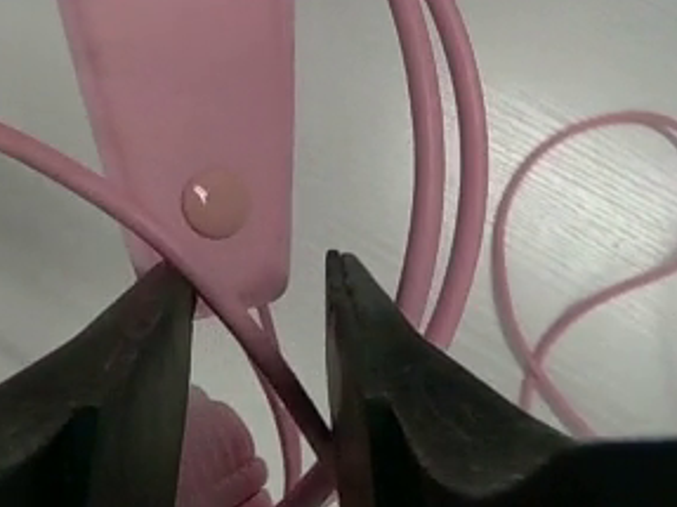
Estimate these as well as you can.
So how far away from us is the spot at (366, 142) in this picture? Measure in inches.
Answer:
17.1 inches
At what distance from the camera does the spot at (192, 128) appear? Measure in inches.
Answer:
6.0 inches
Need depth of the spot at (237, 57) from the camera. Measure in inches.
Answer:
6.1 inches
